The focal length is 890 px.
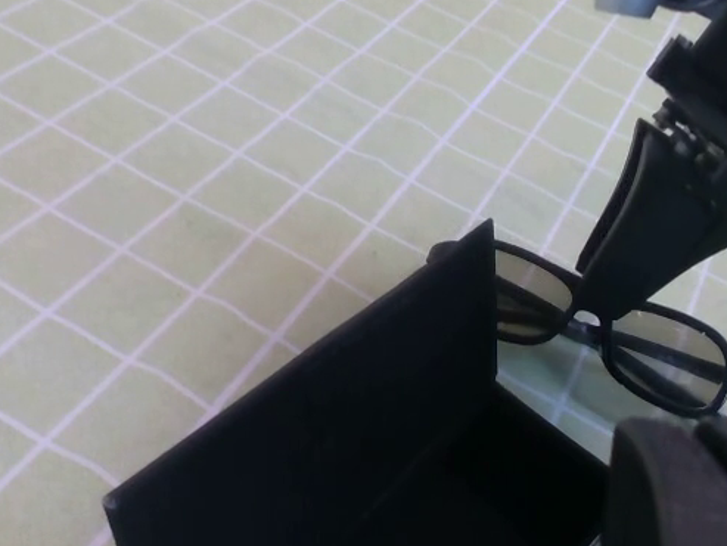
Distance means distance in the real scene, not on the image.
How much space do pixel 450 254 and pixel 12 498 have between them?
0.163 metres

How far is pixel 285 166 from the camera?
438 millimetres

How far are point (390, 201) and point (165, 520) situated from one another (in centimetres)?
25.4

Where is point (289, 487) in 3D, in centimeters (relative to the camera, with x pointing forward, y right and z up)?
(25.4, -2.1, -6.2)

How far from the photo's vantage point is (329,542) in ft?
0.927

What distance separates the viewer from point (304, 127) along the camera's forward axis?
0.464 meters

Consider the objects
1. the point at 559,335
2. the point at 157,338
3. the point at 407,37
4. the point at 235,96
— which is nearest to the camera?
the point at 157,338

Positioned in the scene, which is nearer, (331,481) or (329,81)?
(331,481)

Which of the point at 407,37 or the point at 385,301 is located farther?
the point at 407,37

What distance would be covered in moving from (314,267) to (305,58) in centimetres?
16.5

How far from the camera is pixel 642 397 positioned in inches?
15.24

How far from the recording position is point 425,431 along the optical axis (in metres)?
0.310

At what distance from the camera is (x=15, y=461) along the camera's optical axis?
0.973 feet

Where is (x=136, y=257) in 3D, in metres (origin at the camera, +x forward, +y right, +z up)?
(0.370, -0.095, 0.006)

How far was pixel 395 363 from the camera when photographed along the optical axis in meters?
0.279

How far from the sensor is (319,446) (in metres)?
0.260

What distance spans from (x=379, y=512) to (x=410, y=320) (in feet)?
0.238

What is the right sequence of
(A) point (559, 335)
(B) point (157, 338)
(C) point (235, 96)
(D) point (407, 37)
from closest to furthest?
(B) point (157, 338)
(A) point (559, 335)
(C) point (235, 96)
(D) point (407, 37)

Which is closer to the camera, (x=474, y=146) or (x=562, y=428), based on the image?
(x=562, y=428)

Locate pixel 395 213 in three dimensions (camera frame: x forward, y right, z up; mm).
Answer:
(437, 16, 29)

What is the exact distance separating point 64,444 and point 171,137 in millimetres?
175

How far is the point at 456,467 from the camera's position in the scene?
1.084ft

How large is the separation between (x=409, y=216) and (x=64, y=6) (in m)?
0.219
